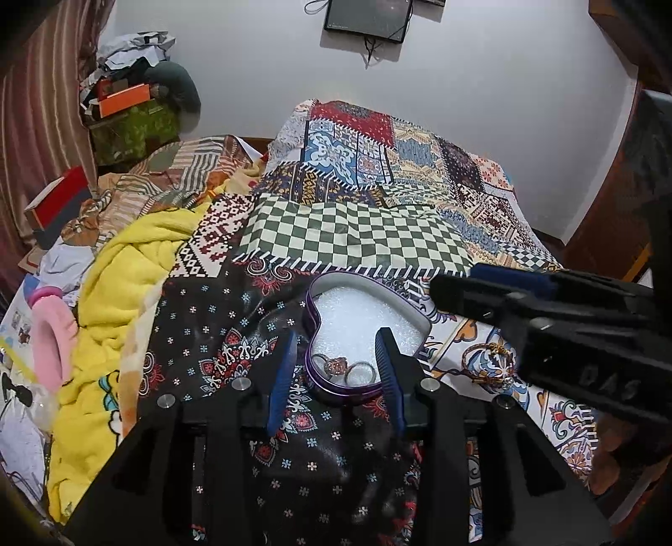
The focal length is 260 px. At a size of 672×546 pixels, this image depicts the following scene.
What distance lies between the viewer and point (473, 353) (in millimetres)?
212

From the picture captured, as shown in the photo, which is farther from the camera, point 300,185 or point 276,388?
point 300,185

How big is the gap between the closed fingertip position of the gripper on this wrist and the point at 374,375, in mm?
52

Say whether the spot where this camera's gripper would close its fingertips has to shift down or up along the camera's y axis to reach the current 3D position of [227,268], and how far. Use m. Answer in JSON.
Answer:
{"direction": "up", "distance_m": 0.037}

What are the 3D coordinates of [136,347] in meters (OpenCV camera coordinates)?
(-0.192, 0.074, 0.184)

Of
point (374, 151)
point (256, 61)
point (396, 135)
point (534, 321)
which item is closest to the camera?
point (534, 321)

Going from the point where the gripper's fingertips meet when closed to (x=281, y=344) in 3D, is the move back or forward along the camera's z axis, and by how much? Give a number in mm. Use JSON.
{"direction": "back", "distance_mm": 26}

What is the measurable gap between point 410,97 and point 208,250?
1399mm

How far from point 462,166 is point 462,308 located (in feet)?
2.284

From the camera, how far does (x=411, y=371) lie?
0.088 meters

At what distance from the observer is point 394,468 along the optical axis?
0.128 meters

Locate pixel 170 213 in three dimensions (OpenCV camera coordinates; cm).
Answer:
(-25.0, -8.5, 32.3)

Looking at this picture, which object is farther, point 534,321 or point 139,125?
point 139,125

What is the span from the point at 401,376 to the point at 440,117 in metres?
1.556

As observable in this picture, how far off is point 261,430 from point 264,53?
1557 mm

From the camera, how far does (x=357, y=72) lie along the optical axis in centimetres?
106.7

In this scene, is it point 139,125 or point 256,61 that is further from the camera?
point 256,61

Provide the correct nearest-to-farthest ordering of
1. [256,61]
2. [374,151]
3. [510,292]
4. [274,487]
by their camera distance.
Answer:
[510,292], [274,487], [374,151], [256,61]

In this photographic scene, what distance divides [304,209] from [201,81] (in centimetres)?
148.6

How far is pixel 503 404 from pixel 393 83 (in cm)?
149.0

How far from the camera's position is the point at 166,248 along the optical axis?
0.967 ft

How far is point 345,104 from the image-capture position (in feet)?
2.147

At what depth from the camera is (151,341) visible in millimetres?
187

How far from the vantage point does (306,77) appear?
1.092 meters

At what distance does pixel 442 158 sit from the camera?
25.07 inches

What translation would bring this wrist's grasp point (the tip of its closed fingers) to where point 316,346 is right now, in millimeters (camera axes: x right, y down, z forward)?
(-15, 18, 45)

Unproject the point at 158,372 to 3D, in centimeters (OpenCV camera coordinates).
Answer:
(-15.4, 8.8, 17.2)
